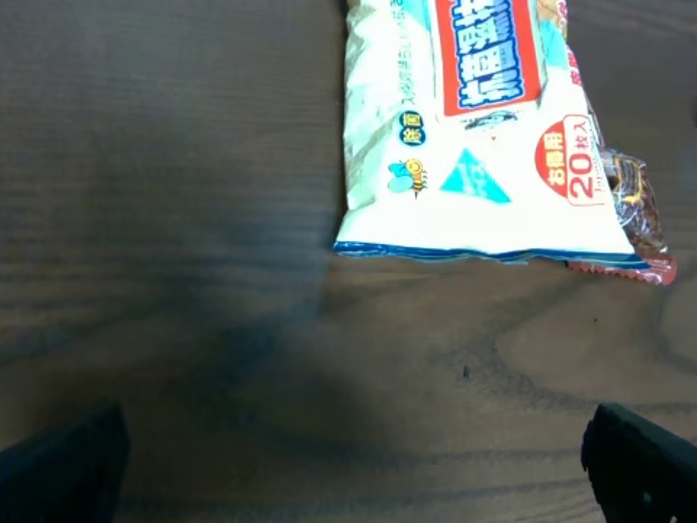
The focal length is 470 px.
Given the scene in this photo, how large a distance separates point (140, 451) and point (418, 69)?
19.1 cm

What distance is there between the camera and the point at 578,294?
22.6 cm

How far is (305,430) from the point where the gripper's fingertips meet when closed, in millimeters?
78

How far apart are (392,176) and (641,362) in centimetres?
14.9

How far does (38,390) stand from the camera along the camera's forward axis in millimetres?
150

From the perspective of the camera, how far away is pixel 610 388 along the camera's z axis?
0.685ft

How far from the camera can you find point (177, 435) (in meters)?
0.155

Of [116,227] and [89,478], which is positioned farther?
[116,227]

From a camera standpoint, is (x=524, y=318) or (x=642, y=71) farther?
(x=642, y=71)

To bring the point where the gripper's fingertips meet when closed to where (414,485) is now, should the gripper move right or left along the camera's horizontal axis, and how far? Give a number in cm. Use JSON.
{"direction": "right", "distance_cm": 2.4}

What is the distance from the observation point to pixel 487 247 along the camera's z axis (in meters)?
0.190

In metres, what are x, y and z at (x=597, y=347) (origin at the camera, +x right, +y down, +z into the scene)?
(0.115, 0.040, 0.216)

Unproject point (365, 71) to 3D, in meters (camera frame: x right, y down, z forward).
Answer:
(0.008, -0.087, 0.217)

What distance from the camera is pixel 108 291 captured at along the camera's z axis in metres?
0.167

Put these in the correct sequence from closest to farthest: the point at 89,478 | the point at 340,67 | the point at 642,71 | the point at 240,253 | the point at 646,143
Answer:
1. the point at 89,478
2. the point at 240,253
3. the point at 340,67
4. the point at 646,143
5. the point at 642,71

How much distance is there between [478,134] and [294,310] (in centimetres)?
10.6

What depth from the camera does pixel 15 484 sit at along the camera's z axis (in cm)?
6.6

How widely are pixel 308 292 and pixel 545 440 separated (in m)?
0.114

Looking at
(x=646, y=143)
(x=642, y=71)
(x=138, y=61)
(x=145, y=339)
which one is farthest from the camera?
(x=642, y=71)

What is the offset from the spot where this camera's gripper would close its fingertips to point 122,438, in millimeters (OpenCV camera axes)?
(-46, 2, 1)

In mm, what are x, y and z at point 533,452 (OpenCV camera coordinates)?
(74, 76, 187)

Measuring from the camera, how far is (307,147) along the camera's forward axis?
0.216 meters

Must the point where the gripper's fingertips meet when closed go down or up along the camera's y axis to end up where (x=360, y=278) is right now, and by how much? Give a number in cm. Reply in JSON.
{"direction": "up", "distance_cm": 2.7}

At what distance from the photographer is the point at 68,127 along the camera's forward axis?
0.188 m

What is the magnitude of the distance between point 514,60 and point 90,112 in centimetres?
17.9

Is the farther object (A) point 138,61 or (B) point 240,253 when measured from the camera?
(A) point 138,61

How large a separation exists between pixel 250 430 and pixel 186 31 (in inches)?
7.28
